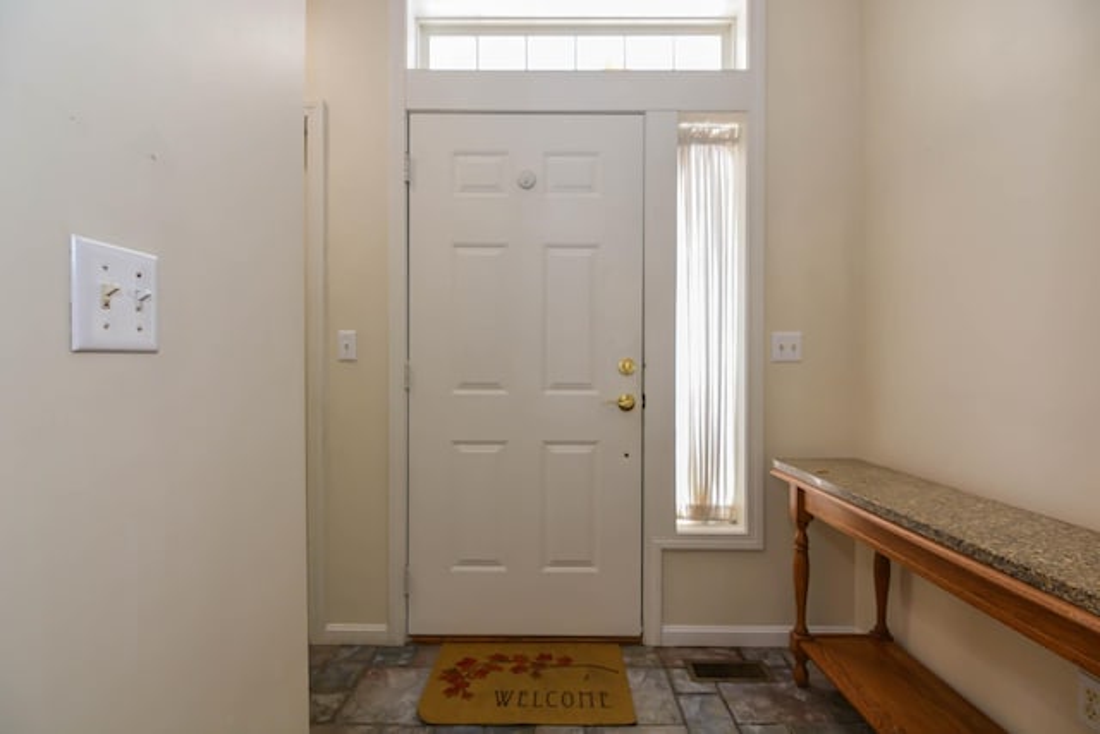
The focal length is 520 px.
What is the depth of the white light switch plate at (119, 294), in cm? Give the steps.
Endpoints: (112, 244), (112, 352)
True size: about 13.1 cm
Size in pixels = 352 - 244 = 108 px
Distance = focal length * true size / size in pixels = 520 * 13.1 / 108 = 63.1 cm
